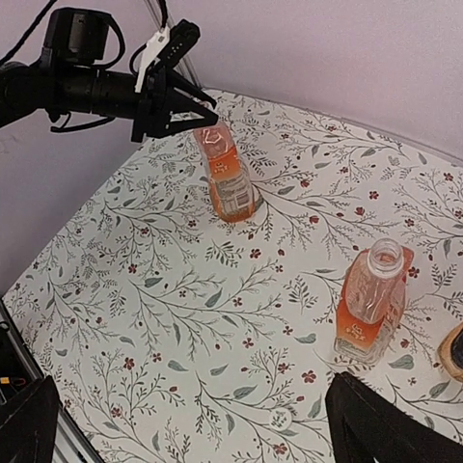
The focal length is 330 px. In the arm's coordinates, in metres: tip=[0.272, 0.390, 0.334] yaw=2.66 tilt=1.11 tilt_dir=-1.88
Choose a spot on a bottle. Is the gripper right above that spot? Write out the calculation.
Bottle: at (231, 195)
Spot straight below the gripper: (285, 423)
Offset right in the picture ≈ -0.021 m
Offset up in the picture ≈ 0.296 m
Picture right, in the arm's axes = (cos(yaw), sin(yaw)) = (cos(2.66), sin(2.66)) = (-0.886, 0.463)
Picture up, in the arm's axes = (-sin(yaw), cos(yaw)) = (-0.463, -0.886)
Move = offset right * picture right + offset up * picture up = -0.021 * (-0.886, 0.463) + 0.296 * (-0.463, -0.886) = (-0.118, -0.272) m
New position = tip + move = (0.272, 0.390) + (-0.118, -0.272) = (0.154, 0.118) m
Distance to move = sqrt((-0.118)^2 + (-0.272)^2) = 0.296 m
Lined up (within 0.02 m)? 0.296 >= 0.02, so no
